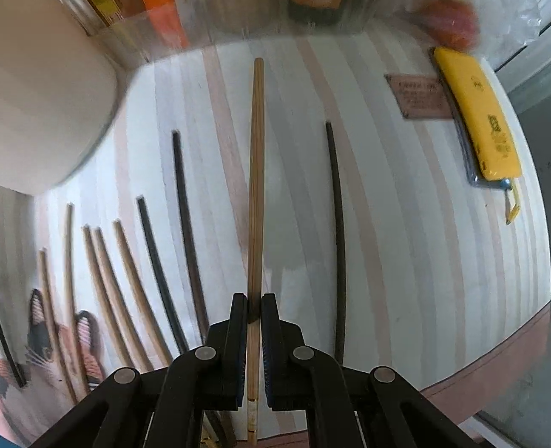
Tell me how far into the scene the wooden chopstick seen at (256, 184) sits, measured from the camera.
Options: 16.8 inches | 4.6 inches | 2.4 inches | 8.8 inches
4.6 inches
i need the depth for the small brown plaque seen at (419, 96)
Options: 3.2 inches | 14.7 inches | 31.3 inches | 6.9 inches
6.9 inches
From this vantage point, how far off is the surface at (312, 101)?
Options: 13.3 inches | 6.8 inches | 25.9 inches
6.8 inches
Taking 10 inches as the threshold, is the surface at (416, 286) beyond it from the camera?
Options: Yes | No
No
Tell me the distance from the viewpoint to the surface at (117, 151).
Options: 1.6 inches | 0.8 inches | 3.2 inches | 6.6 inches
6.6 inches
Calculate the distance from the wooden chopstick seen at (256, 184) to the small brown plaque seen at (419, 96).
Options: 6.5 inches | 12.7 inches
6.5 inches
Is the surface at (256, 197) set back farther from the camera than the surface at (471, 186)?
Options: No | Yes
No
